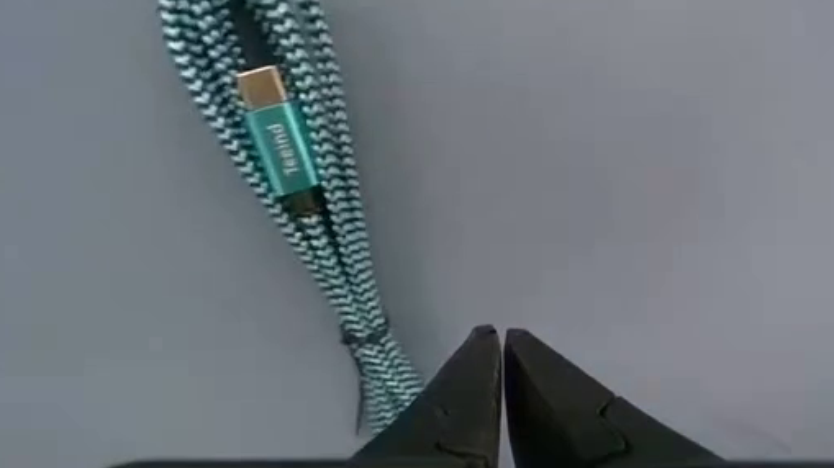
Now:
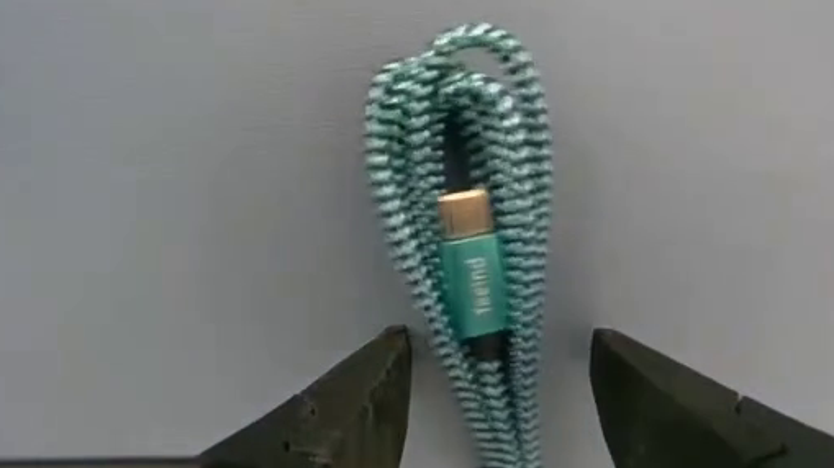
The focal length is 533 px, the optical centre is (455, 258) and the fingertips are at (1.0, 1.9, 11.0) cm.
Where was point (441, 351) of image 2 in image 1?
[269, 211]
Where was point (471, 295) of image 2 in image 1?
[277, 157]
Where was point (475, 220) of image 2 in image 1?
[270, 92]
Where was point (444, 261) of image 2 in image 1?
[250, 128]
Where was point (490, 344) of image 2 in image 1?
[304, 201]
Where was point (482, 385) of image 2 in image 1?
[307, 238]
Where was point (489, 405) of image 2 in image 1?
[316, 255]
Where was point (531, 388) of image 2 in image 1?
[355, 237]
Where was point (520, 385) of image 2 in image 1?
[339, 235]
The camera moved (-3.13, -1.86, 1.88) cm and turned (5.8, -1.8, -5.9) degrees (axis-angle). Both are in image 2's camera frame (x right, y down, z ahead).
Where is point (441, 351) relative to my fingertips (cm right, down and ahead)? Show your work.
Match in image 1: (269, 211)
Lens distortion: small
Corrected for the turn = (269, 211) rotated by (-5.8, 1.8, 5.9) degrees = (291, 247)
Disparity in x = 291 − 441 = -150 px
Pixels from centre = 291 − 455 = -164 px
Depth = (focal length × move right − pixels from centre × move ahead) / disparity = (533 × (-3.13) − (-164) × 1.88) / (-150) = (-1668.29 − (-308.32)) / (-150) = -1359.97 / (-150) = 9.1 cm
Right of the camera = (x − centre x) × depth / focal length = (441 − 455) × 9.1 / 533 = -0.2 cm
Down from the camera = (y − centre y) × depth / focal length = (351 − 258) × 9.1 / 533 = 1.6 cm
From the fingertips = (right, down, depth) − fingertips = (-0.2, 1.6, 9.1) − (1.0, 1.9, 11.0) = (-1.2, -0.3, -1.9) cm
Between the fingers? yes
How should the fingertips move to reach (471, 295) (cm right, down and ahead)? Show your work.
Match in image 1: (277, 157)
Lens distortion: small
Corrected for the turn = (277, 157) rotated by (-5.8, 1.8, 5.9) degrees = (306, 196)
Disparity in x = 306 − 471 = -165 px
Pixels from centre = 306 − 455 = -149 px
Depth = (focal length × move right − pixels from centre × move ahead) / disparity = (533 × (-3.13) − (-149) × 1.88) / (-165) = (-1668.29 − (-280.12)) / (-165) = -1388.17 / (-165) = 8.4 cm
Right of the camera = (x − centre x) × depth / focal length = (471 − 455) × 8.4 / 533 = 0.3 cm
Down from the camera = (y − centre y) × depth / focal length = (295 − 258) × 8.4 / 533 = 0.6 cm
From the fingertips = (right, down, depth) − fingertips = (0.3, 0.6, 8.4) − (1.0, 1.9, 11.0) = (-0.7, -1.3, -2.6) cm
Between the fingers? no
